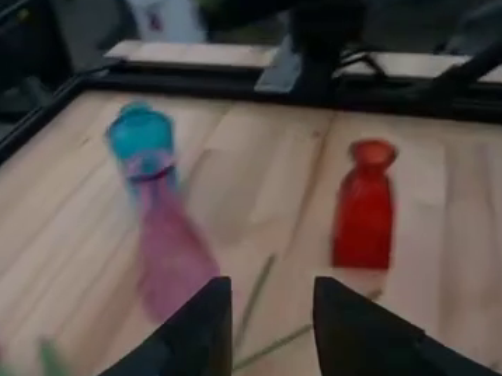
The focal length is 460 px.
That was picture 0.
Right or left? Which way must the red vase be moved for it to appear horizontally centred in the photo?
left

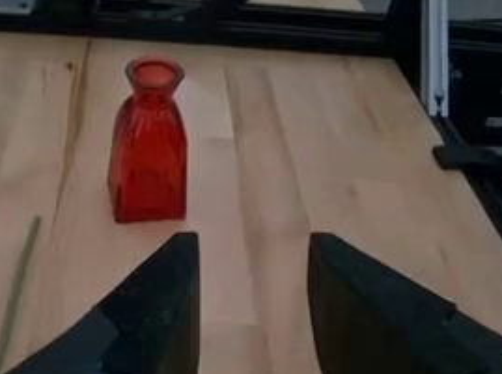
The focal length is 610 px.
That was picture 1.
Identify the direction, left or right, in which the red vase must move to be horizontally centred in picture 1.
right

